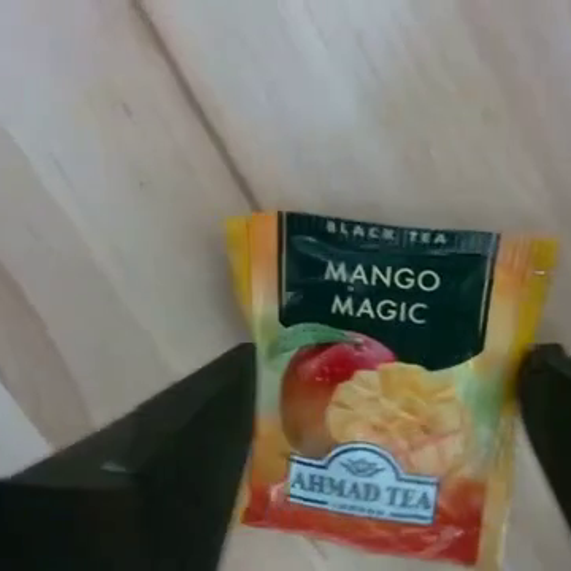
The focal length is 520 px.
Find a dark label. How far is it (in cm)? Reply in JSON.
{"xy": [390, 283], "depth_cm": 8.2}
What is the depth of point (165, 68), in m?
0.09
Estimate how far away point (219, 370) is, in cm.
9.0
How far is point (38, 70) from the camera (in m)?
0.09
